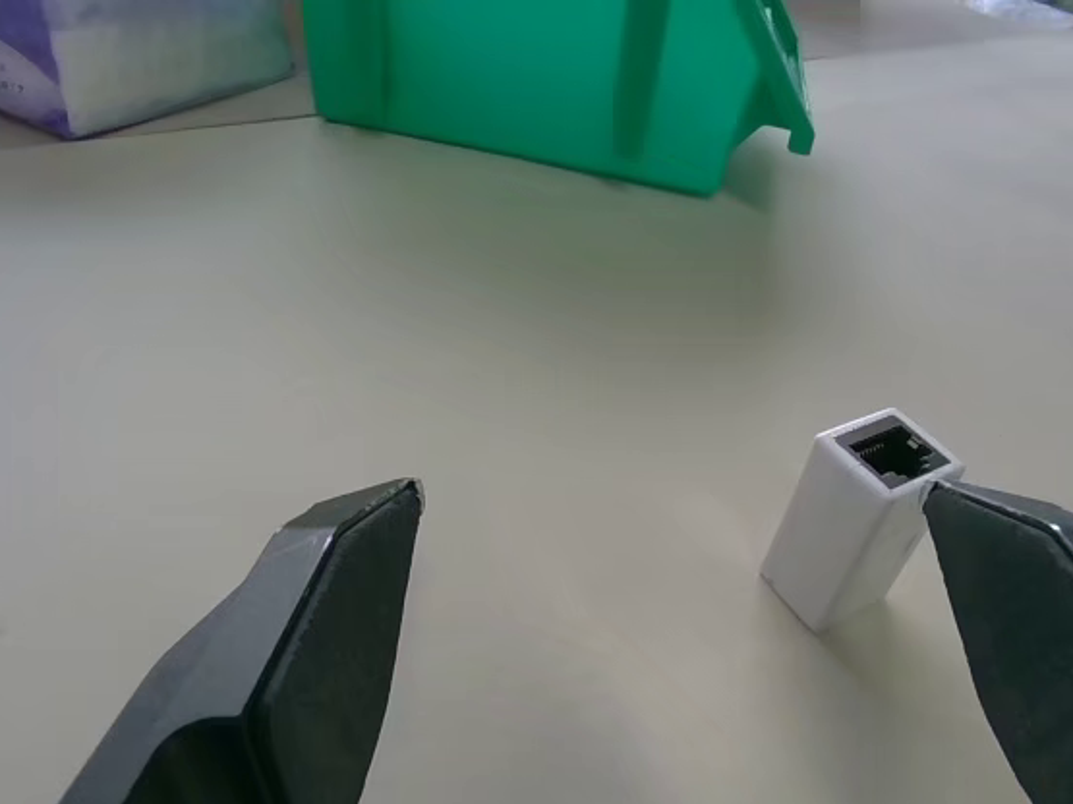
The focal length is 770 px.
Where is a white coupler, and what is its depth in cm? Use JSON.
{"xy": [857, 513], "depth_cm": 12.0}
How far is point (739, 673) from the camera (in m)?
0.132
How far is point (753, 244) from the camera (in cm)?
24.6
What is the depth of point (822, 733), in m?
0.126
